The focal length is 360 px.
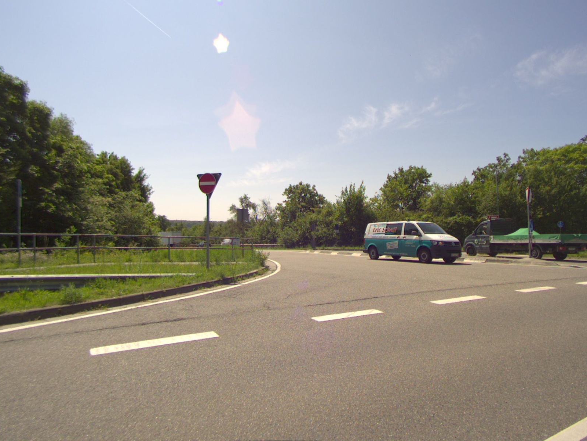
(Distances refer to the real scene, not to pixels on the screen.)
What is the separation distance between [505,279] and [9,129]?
26.8 m

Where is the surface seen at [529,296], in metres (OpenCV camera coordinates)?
(4.92, 1.52, 7.64)

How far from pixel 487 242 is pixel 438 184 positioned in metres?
20.9

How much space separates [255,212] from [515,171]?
46.3m

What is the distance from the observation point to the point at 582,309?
6.53 meters

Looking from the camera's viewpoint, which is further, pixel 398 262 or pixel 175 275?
pixel 398 262

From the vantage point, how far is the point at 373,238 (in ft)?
63.2

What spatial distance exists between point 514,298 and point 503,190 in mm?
34476

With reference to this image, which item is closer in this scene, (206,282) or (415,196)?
(206,282)

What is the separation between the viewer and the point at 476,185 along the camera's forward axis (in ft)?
129

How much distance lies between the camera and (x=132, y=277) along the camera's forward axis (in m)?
8.06

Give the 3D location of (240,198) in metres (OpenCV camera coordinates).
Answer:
(-10.77, -4.21, 72.83)

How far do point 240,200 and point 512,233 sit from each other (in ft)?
184

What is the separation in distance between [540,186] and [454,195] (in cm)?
776

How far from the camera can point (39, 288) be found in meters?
6.51

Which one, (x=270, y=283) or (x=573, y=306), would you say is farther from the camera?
(x=270, y=283)

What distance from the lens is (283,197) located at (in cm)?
5857

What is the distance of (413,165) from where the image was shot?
4787cm

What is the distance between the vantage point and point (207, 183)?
35.1ft

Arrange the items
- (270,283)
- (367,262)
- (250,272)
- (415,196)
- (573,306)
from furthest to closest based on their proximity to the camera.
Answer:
1. (415,196)
2. (367,262)
3. (250,272)
4. (270,283)
5. (573,306)

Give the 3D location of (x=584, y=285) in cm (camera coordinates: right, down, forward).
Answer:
(729, 157, 920)

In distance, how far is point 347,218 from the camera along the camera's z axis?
140ft

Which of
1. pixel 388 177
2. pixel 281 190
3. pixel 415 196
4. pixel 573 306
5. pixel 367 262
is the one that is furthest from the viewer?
pixel 281 190
